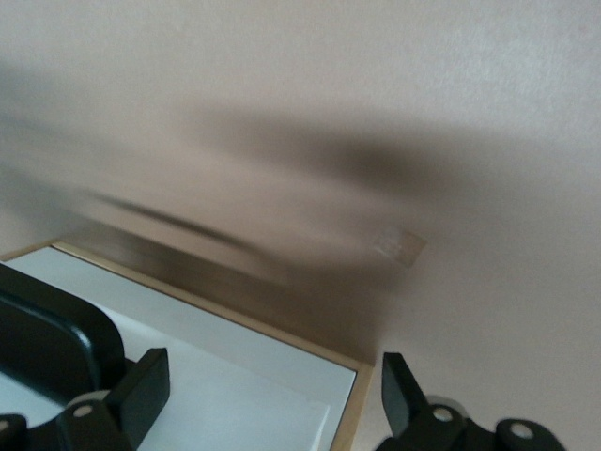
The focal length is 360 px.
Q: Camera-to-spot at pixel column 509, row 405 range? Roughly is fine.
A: 10 inches
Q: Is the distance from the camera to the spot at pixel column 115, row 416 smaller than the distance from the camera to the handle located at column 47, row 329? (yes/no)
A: yes
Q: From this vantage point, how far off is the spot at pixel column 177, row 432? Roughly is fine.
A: 8 inches
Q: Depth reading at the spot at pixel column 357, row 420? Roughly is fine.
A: 9 inches
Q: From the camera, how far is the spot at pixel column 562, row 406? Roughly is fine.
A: 9 inches
